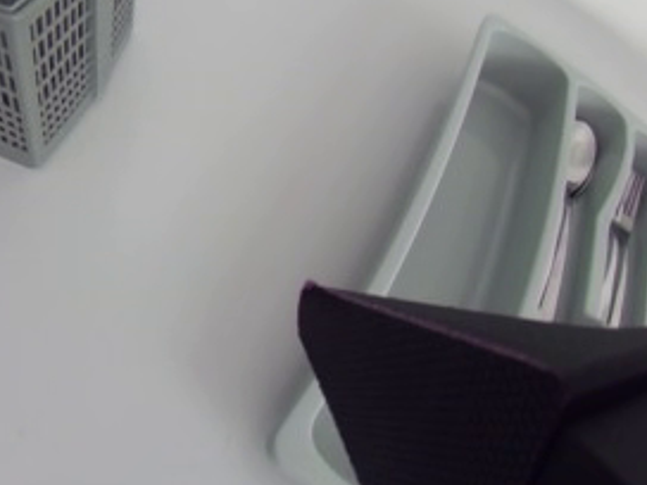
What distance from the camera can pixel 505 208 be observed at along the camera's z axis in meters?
0.373

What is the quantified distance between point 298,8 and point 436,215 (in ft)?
0.675

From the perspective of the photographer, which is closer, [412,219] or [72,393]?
[72,393]

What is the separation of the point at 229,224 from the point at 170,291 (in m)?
0.053

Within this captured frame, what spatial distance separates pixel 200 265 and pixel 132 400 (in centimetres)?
8.2

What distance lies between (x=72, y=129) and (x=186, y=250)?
4.17 inches

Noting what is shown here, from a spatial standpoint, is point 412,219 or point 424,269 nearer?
point 412,219

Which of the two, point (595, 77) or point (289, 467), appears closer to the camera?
point (289, 467)

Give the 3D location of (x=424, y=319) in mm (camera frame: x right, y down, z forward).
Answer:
(14, 11, 73)

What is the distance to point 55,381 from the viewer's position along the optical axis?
230mm

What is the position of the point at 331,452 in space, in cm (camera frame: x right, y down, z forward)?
(1.0, 10.5, 26.0)

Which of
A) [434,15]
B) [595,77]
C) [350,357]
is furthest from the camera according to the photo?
[595,77]

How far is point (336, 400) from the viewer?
0.310ft

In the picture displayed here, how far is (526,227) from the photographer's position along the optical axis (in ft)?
1.093

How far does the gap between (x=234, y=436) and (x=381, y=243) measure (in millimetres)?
143

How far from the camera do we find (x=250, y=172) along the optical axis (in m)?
0.323

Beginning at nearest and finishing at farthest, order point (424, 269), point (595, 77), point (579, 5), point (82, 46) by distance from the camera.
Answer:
point (82, 46), point (424, 269), point (595, 77), point (579, 5)

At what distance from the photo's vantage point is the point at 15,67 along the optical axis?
7.96 inches

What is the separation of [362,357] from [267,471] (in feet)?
0.616

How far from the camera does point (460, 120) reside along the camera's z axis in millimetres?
324

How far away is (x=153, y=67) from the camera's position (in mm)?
339

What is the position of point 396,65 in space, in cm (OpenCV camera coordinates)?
(6.3, -13.7, 41.8)

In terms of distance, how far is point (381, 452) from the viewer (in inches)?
3.18
